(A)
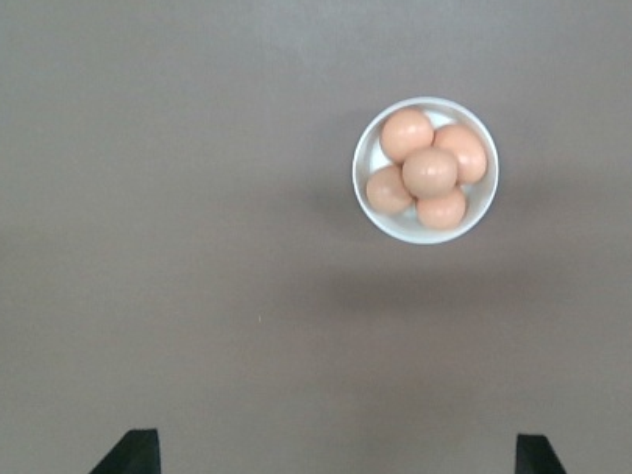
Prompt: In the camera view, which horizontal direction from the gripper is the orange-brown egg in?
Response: right

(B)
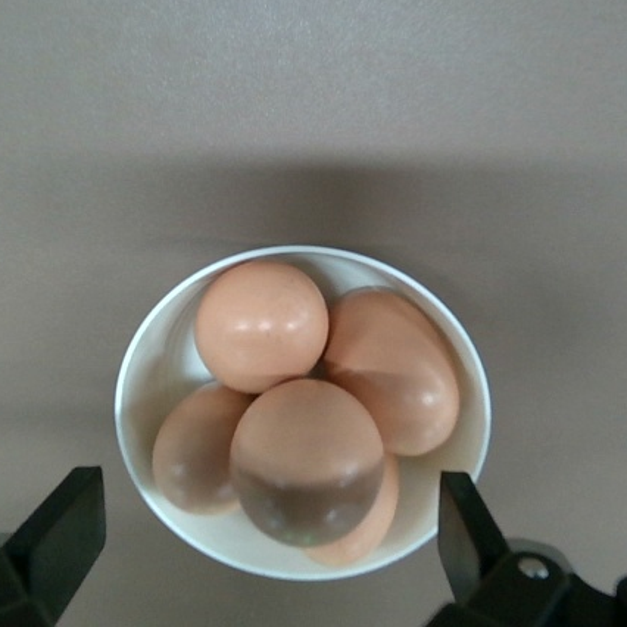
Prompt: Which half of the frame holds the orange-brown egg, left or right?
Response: left

